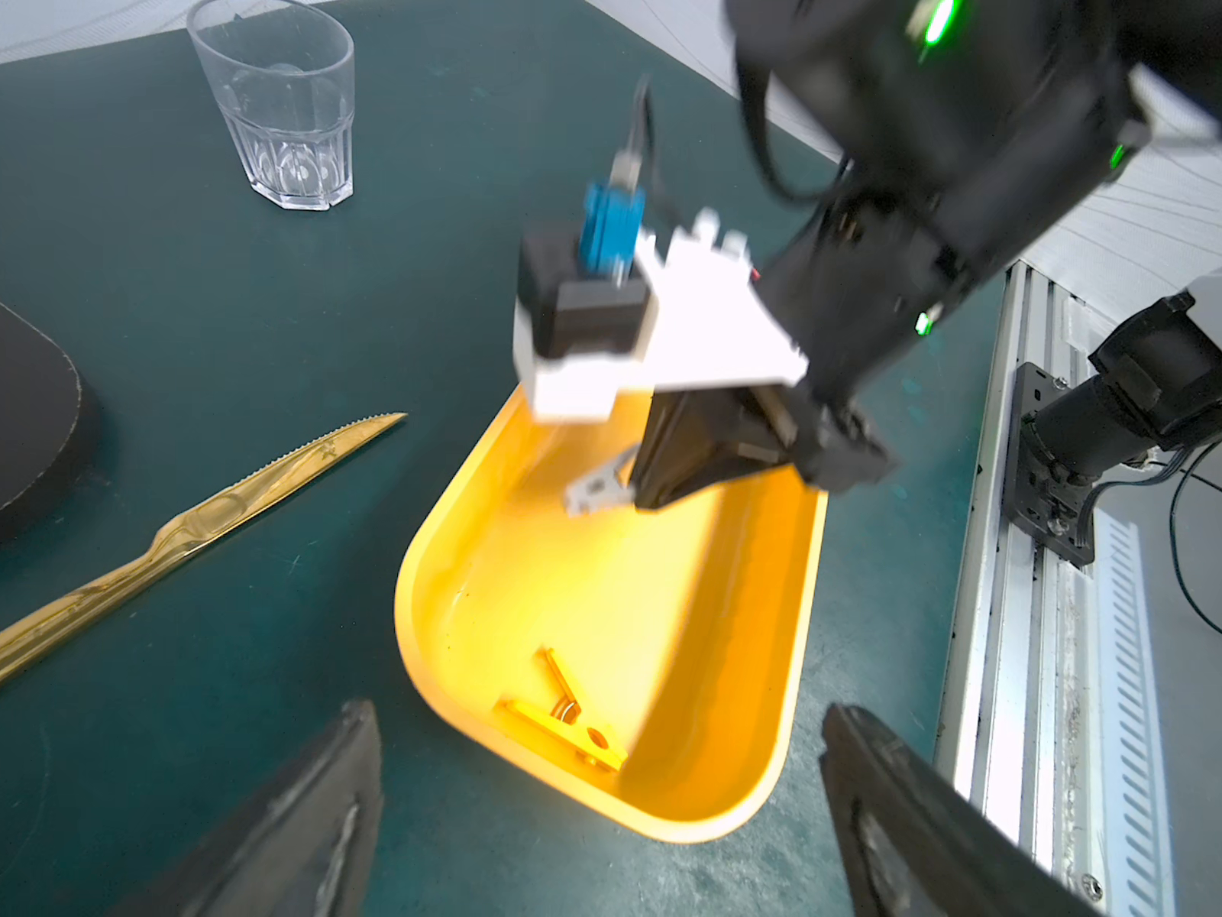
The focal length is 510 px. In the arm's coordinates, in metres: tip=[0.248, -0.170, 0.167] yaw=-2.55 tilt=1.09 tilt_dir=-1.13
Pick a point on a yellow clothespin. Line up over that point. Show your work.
Yellow clothespin: at (573, 724)
Where the gripper would land: (540, 771)
Offset right in the image ~ 0.024 m
Offset up in the image ~ 0.022 m
Image right, in the arm's axes = (cos(yaw), sin(yaw)) = (cos(-2.55), sin(-2.55)) = (-0.830, -0.558)
Image up, in the arm's axes = (-sin(yaw), cos(yaw)) = (0.558, -0.830)
Move = offset right * image right + offset up * image up = 0.024 * (-0.830, -0.558) + 0.022 * (0.558, -0.830) = (-0.008, -0.032) m
New position = tip + move = (0.248, -0.170) + (-0.008, -0.032) = (0.240, -0.202) m
Distance to move = sqrt((-0.008)**2 + (-0.032)**2) = 0.033 m
Lined up already (within 0.02 m)? 0.033 >= 0.02, so no
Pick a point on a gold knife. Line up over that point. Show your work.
Gold knife: at (28, 635)
Where the gripper would land: (540, 771)
Offset right in the image ~ -0.190 m
Offset up in the image ~ 0.043 m
Image right, in the arm's axes = (cos(yaw), sin(yaw)) = (cos(-2.55), sin(-2.55)) = (-0.830, -0.558)
Image up, in the arm's axes = (-sin(yaw), cos(yaw)) = (0.558, -0.830)
Move = offset right * image right + offset up * image up = -0.190 * (-0.830, -0.558) + 0.043 * (0.558, -0.830) = (0.182, 0.070) m
New position = tip + move = (0.248, -0.170) + (0.182, 0.070) = (0.430, -0.100) m
Distance to move = sqrt(0.182**2 + 0.070**2) = 0.195 m
Lined up already (within 0.02 m)? 0.195 >= 0.02, so no
